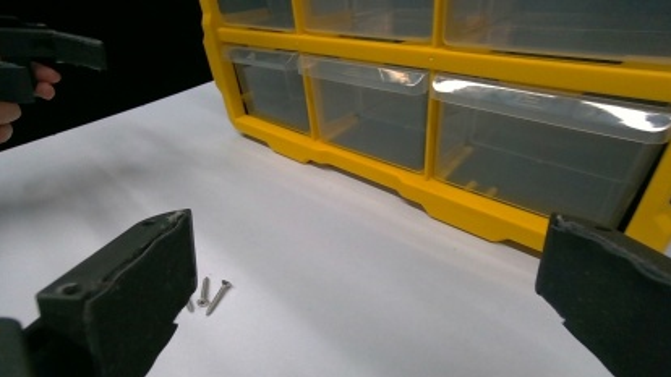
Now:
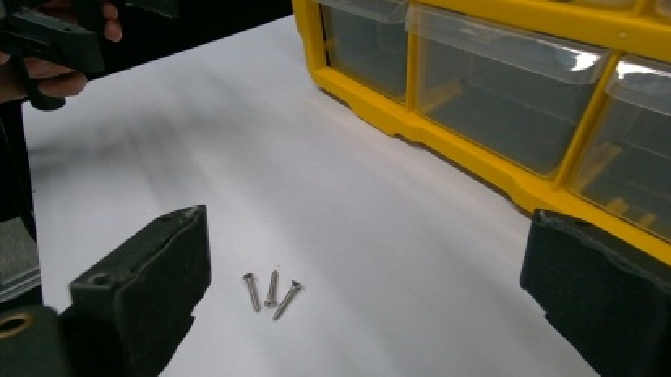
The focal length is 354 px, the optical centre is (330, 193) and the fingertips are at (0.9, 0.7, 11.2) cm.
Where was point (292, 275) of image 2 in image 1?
[222, 278]
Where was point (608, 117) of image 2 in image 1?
[444, 118]
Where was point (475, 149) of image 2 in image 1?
[368, 161]
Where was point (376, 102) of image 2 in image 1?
[289, 137]
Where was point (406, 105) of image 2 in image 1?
[312, 136]
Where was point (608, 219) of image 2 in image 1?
[468, 195]
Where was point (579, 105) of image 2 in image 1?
[424, 113]
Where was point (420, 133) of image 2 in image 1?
[326, 155]
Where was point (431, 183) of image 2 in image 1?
[339, 194]
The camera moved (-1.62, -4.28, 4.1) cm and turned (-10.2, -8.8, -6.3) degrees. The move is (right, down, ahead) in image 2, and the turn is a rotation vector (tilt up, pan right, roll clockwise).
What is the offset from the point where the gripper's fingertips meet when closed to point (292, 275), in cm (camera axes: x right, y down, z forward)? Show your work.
Same point in image 1: (222, 278)
Lens distortion: small
With the camera's turn undone = (222, 278) rotated by (10.2, 8.8, 6.3) degrees = (276, 203)
Disparity in y = 203 - 275 = -72 px
Pixels from centre = 203 - 193 = 10 px
Depth = (focal length * move down - pixels from centre * move ahead) / disparity = (354 * (-4.28) - 10 * 4.1) / (-72) = (-1515.12 - 41) / (-72) = -1556.12 / (-72) = 21.6 cm
Right of the camera = (x - centre x) * depth / focal length = (292 - 330) * 21.6 / 354 = -2.3 cm
Down from the camera = (y - centre y) * depth / focal length = (275 - 193) * 21.6 / 354 = 5.0 cm
Offset = (right, down, depth) - fingertips = (-2.3, 5.0, 21.6) - (0.9, 0.7, 11.2) = (-3.2, 4.3, 10.4) cm
Is that point where the fingertips would close? no
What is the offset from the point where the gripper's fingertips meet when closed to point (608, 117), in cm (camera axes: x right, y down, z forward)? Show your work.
Same point in image 1: (444, 118)
Lens distortion: small
With the camera's turn undone = (444, 118) rotated by (10.2, 8.8, 6.3) degrees = (529, 59)
Disparity in x = 529 - 608 = -79 px
Pixels from centre = 529 - 330 = 199 px
Depth = (focal length * move right - pixels from centre * move ahead) / disparity = (354 * (-1.62) - 199 * 4.1) / (-79) = (-573.48 - 815.9) / (-79) = -1389.38 / (-79) = 17.6 cm
Right of the camera ~ 14.0 cm
Down from the camera ~ -3.9 cm
Offset = (right, down, depth) - fingertips = (14.0, -3.9, 17.6) - (0.9, 0.7, 11.2) = (13.1, -4.6, 6.4) cm
Is that point where the fingertips would close? no
